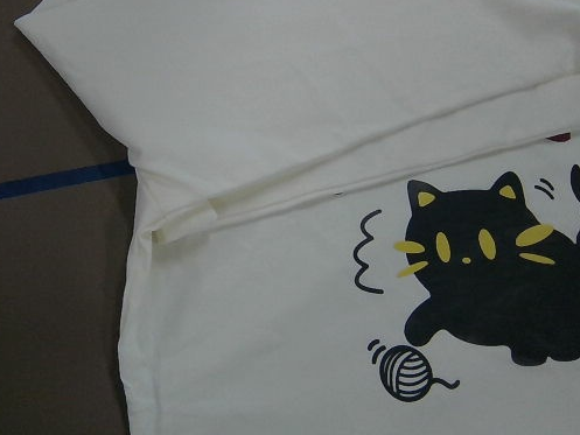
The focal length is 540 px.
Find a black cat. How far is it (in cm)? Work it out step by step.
Location: (507, 276)
Edge pixels: (498, 177), (498, 345)
Size in pixels = 345 - 177 = 168 px
True size ≈ 11.0 cm
Depth = focal length * true size / size in pixels = 540 * 11.0 / 168 = 35.4 cm
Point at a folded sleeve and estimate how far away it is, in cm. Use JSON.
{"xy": [320, 78], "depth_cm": 37.5}
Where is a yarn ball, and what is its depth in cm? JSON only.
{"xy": [404, 371], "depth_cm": 31.9}
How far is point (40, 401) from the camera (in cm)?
29.2
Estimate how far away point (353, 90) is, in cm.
37.5
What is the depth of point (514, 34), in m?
0.409
